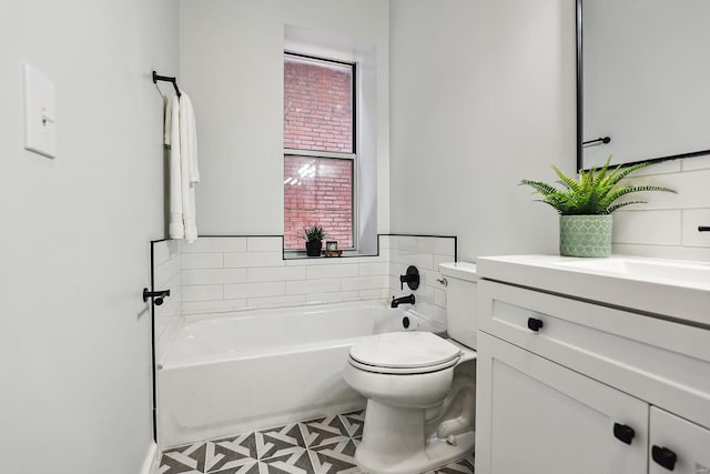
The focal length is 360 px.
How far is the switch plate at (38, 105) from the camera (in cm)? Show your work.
Edges: (38, 70), (41, 155)
Physical size ~ 14.5 cm
Size in the image = sqrt((41 - 38)**2 + (155 - 70)**2) = 85 px
Depth = focal length * physical size / size in the image = 360 * 14.5 / 85 = 61.4 cm
